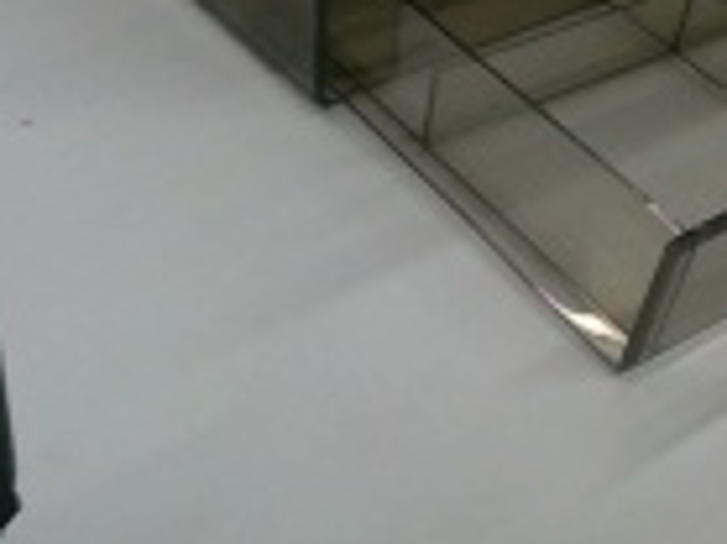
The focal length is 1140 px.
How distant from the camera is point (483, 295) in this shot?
0.209m

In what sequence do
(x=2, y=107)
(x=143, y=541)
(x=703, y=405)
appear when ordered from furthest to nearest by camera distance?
(x=2, y=107), (x=703, y=405), (x=143, y=541)

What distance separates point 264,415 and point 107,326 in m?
0.034

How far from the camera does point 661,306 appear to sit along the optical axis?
0.184 metres

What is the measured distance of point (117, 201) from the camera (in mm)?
221

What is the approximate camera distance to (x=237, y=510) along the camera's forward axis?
0.171m

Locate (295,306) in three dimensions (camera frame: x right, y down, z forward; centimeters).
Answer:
(-1.2, 0.6, 20.3)

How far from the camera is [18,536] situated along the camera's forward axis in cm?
16.5

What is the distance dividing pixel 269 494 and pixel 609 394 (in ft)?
0.200

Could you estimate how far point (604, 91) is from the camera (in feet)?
0.847

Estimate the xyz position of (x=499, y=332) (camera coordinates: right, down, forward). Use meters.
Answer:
(0.024, 0.011, 0.201)

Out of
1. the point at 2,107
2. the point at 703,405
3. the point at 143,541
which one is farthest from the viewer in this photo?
the point at 2,107

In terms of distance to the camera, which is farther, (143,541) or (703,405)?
(703,405)

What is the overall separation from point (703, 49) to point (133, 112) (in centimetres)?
13.3

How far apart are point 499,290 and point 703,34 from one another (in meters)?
0.106

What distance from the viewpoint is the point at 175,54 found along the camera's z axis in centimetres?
25.9

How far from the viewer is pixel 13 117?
0.238 meters

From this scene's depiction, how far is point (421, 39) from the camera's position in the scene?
0.711 ft

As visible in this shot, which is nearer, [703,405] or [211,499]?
[211,499]

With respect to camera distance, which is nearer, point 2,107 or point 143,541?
point 143,541

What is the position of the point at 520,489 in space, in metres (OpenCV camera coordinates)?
(0.025, 0.034, 0.177)

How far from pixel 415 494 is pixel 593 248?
0.055 meters

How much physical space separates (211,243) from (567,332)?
6.8 centimetres
